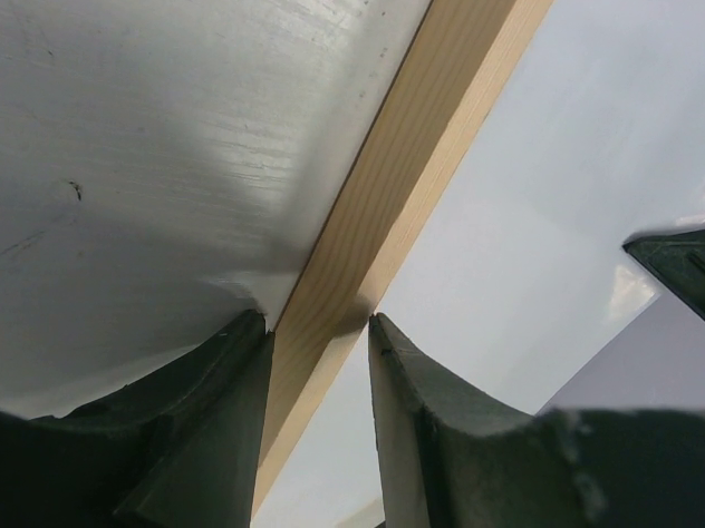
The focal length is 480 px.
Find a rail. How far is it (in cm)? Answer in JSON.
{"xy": [419, 138], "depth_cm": 11.9}
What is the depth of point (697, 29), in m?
0.216
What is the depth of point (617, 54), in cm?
18.7
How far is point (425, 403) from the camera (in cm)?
7.7
